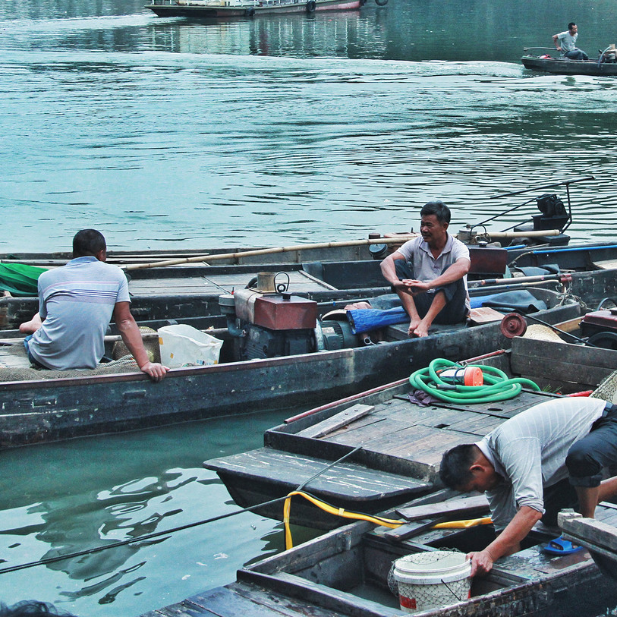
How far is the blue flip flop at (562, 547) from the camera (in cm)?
587.5
